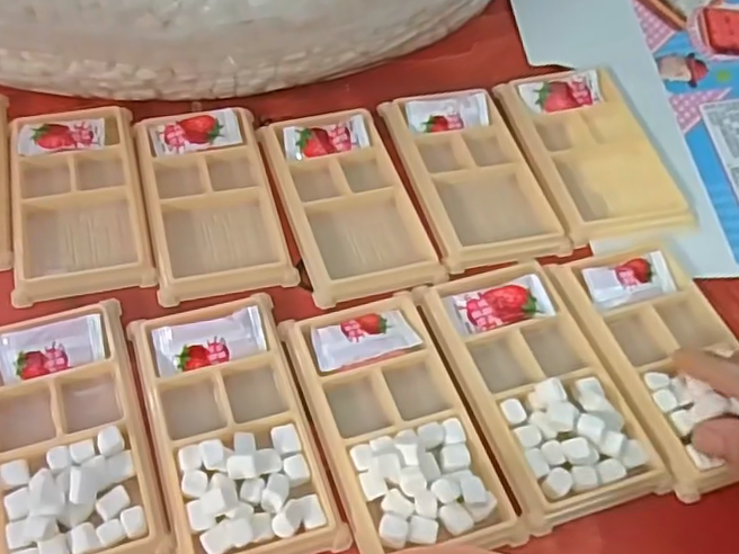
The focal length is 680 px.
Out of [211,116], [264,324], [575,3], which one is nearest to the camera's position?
[264,324]

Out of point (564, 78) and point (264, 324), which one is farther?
point (564, 78)

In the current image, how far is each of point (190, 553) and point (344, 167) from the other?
0.808ft

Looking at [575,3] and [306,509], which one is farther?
[575,3]

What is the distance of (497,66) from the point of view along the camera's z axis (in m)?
0.519

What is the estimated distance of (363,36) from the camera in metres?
0.435

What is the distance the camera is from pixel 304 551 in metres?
0.317

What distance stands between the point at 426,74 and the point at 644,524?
314mm

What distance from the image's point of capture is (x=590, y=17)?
0.553 metres

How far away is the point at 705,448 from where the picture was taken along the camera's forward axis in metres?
0.367

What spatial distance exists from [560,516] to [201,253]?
229mm

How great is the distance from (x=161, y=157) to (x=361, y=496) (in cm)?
23.3

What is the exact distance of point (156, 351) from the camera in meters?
0.346

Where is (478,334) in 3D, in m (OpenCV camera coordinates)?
(0.057, 0.031, 0.390)

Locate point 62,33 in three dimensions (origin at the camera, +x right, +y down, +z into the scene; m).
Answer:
(-0.169, -0.135, 0.348)

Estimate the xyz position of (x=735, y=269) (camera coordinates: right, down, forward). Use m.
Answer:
(0.213, -0.005, 0.451)

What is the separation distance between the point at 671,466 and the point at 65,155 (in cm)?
37.4

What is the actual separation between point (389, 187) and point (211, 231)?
116 mm

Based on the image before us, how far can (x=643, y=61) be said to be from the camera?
0.524 meters

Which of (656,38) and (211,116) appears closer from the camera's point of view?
(211,116)

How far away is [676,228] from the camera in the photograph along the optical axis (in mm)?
454

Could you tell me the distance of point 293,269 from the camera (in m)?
0.394

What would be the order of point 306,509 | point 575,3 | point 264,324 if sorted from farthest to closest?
1. point 575,3
2. point 264,324
3. point 306,509
